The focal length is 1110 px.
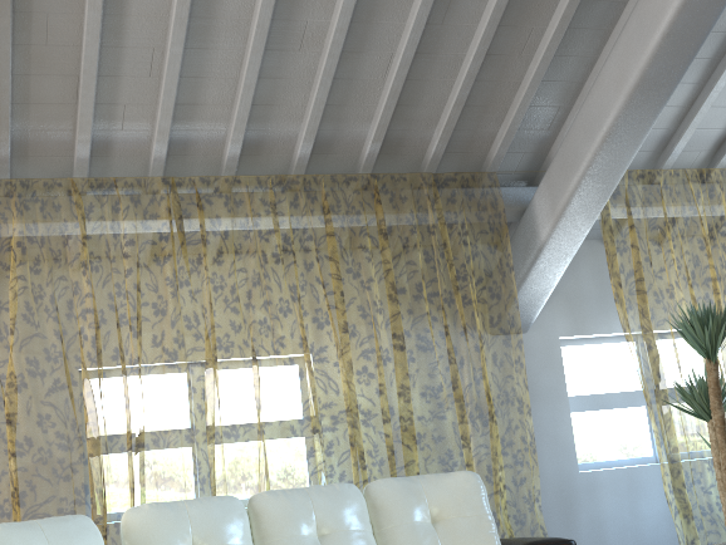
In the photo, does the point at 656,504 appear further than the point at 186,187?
No

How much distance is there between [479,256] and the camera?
12.7 m

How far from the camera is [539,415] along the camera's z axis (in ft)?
25.3

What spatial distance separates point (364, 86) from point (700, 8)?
1838mm

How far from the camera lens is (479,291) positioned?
472 inches

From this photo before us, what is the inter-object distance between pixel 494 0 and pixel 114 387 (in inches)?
288

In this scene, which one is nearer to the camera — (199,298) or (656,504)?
(656,504)

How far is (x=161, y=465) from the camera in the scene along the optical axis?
1145cm

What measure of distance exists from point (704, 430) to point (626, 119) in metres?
7.60

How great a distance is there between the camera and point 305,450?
36.8 ft

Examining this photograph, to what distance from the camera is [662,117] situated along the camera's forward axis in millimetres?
7165

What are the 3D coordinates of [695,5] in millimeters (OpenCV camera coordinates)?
(1657, -1333, 5560)

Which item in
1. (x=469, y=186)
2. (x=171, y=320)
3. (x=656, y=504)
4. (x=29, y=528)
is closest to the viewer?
(x=29, y=528)

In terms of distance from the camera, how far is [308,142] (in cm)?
645

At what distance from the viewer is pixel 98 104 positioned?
591cm

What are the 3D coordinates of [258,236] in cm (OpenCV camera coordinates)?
(-106, -36, 1120)

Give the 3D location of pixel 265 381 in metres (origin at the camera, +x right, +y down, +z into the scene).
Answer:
(-1.04, 1.15, 11.86)

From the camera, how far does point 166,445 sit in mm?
11540

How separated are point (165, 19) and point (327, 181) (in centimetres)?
686

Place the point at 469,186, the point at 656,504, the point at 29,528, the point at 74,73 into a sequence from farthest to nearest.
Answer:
the point at 469,186 → the point at 656,504 → the point at 74,73 → the point at 29,528

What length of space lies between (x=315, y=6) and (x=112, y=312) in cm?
696

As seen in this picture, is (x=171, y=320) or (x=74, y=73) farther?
(x=171, y=320)

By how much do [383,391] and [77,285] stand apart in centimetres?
520
